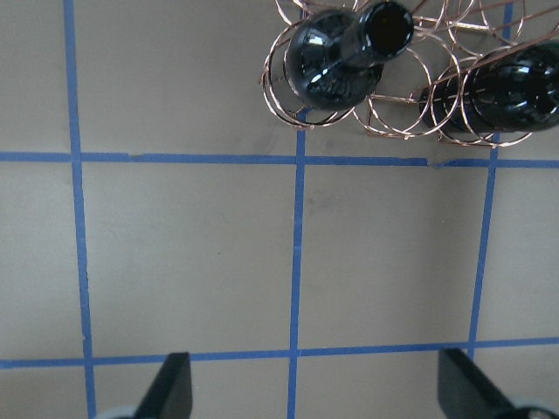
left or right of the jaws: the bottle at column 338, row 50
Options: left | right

right

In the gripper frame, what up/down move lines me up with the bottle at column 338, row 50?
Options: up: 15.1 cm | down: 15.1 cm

up: 15.1 cm

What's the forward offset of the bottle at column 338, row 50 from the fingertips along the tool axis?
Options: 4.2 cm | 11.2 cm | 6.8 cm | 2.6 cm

11.2 cm

